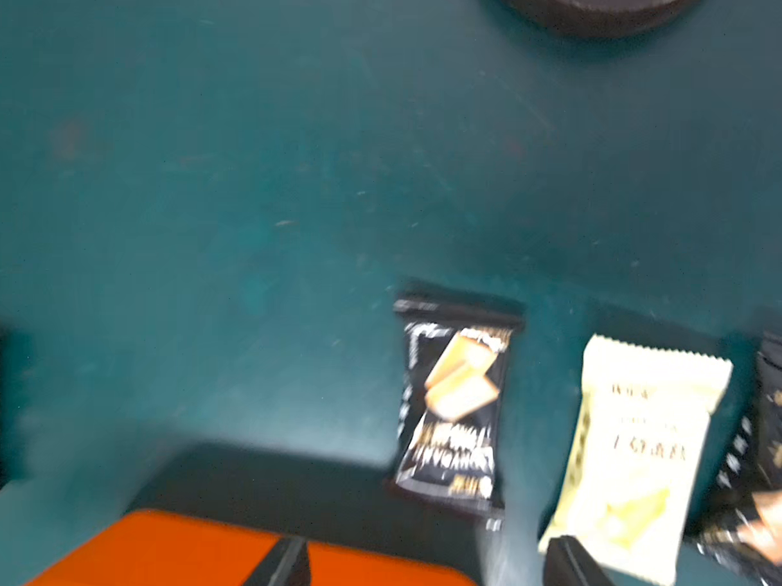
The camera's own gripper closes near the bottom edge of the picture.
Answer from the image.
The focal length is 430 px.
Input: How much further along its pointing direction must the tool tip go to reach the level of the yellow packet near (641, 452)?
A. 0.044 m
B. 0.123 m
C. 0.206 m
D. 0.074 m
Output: D. 0.074 m
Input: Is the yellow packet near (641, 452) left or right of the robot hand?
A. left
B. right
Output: B. right
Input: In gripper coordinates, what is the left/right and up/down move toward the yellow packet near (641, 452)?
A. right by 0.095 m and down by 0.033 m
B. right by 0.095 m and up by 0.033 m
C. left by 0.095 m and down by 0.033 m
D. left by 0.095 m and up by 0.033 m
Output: A. right by 0.095 m and down by 0.033 m
